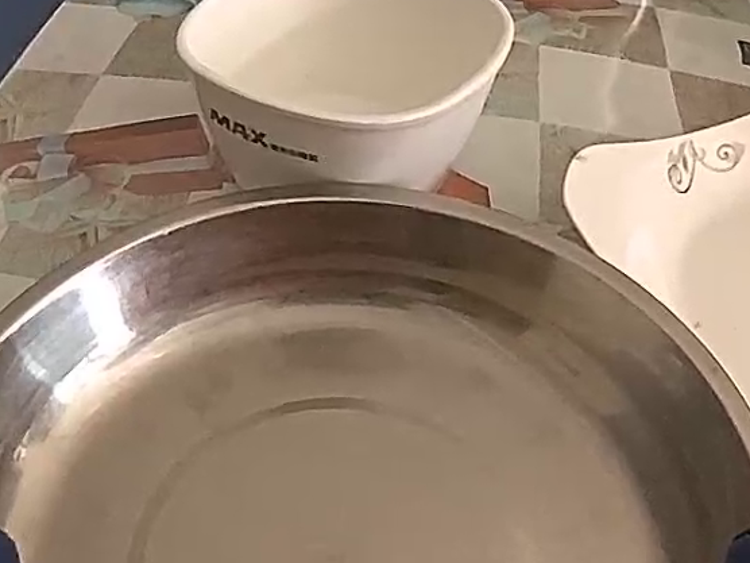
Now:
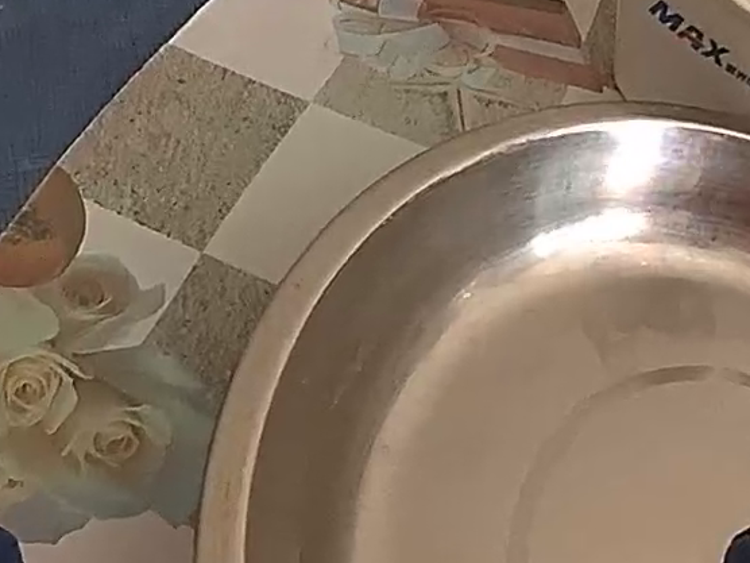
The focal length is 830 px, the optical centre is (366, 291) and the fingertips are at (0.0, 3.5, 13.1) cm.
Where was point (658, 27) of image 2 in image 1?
[222, 129]
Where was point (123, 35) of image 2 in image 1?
out of view
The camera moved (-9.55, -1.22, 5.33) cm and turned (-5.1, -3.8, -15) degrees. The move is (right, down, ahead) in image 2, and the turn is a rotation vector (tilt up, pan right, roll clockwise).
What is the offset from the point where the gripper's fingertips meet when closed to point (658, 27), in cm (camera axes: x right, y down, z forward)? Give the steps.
In image 1: (222, 129)
Lens distortion: too large to triangulate
Depth by eye ≈ 21.9 cm
Right of the camera ≈ 8.4 cm
Down from the camera ≈ -7.6 cm
From the fingertips = (right, down, depth) − fingertips = (8.4, -7.6, 21.9) − (0.0, 3.5, 13.1) = (8.4, -11.1, 8.8) cm
Between the fingers? no
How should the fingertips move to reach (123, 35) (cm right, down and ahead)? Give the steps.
In image 1: out of view, so can't triangulate
Depth by eye ≈ 23.8 cm
Right of the camera ≈ -7.5 cm
Down from the camera ≈ -7.8 cm
From the fingertips = (right, down, depth) − fingertips = (-7.5, -7.8, 23.8) − (0.0, 3.5, 13.1) = (-7.5, -11.3, 10.7) cm
Between the fingers? no
